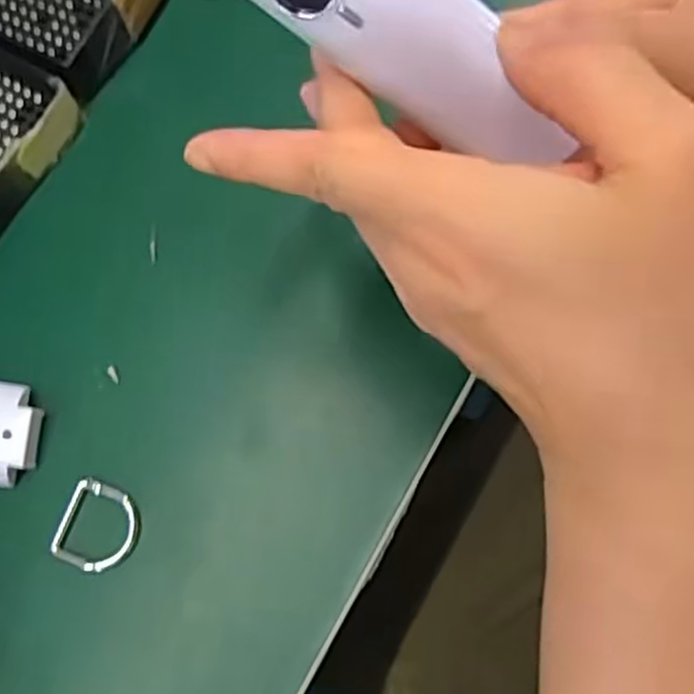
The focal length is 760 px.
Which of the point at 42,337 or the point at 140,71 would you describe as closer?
the point at 42,337

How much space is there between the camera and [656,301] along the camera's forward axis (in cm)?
18.3

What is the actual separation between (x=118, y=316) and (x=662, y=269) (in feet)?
0.725

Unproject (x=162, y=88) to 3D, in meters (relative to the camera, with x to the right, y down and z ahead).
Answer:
(-0.085, -0.114, 0.351)

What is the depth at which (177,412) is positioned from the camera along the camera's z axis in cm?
30.9

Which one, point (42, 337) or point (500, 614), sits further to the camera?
point (500, 614)

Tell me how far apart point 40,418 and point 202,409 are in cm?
6.6

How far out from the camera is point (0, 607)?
285 millimetres

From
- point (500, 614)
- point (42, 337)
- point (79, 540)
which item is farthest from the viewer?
point (500, 614)

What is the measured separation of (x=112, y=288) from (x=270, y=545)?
0.425 ft

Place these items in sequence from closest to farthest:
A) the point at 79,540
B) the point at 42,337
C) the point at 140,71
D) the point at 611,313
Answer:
the point at 611,313
the point at 79,540
the point at 42,337
the point at 140,71

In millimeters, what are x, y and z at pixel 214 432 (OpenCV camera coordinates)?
(-55, 36, 305)

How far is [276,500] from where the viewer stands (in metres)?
0.297

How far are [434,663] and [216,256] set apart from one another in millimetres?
245

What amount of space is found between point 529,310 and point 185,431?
16.6 cm

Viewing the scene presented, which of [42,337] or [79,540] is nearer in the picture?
[79,540]

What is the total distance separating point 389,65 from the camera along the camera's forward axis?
0.241m

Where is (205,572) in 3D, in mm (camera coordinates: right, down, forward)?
(-57, 90, 291)

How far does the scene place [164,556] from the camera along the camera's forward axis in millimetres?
291

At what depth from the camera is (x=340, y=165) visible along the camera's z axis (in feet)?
0.679

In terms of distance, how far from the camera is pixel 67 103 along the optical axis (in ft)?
1.104

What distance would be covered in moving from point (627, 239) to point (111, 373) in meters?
0.212

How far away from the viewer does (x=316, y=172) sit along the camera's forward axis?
0.695 ft
